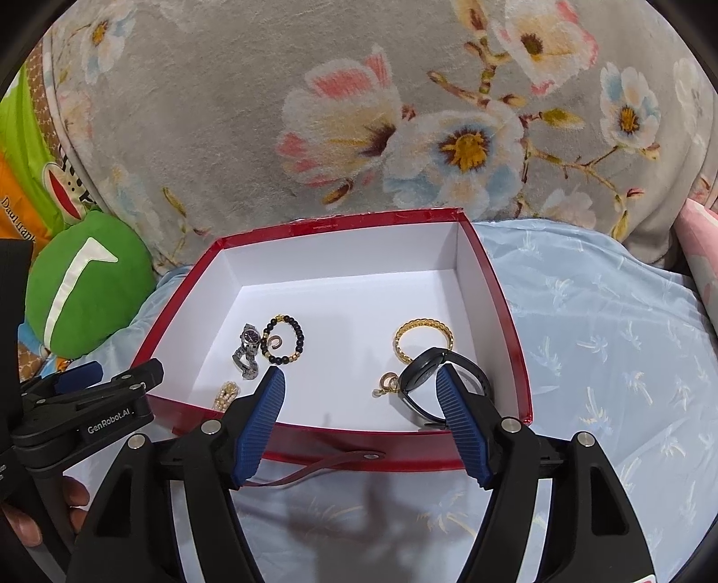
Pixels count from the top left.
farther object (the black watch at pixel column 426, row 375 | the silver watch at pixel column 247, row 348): the silver watch
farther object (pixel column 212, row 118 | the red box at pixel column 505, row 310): pixel column 212, row 118
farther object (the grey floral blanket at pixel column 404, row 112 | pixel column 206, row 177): pixel column 206, row 177
